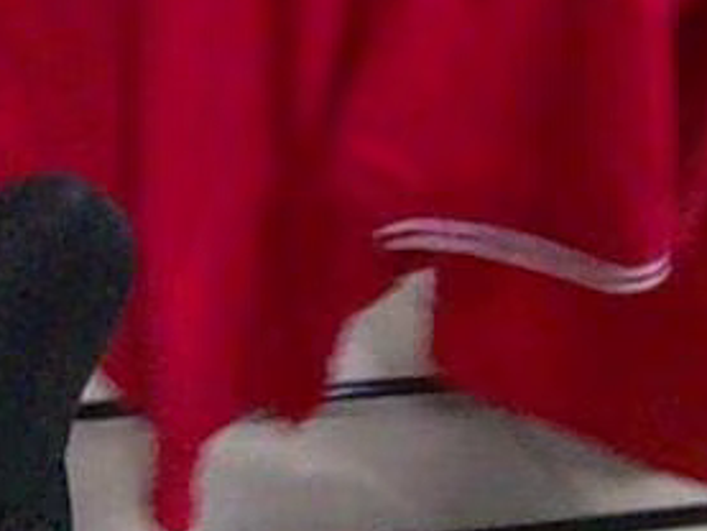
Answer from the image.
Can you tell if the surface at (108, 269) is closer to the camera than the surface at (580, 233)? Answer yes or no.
yes

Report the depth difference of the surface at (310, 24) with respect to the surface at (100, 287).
My estimate is 18.5 cm.

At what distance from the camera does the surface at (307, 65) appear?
Close to 28.9 cm.

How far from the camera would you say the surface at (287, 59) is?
About 30.0 cm from the camera.

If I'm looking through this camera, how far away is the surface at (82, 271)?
9.0 cm or so.

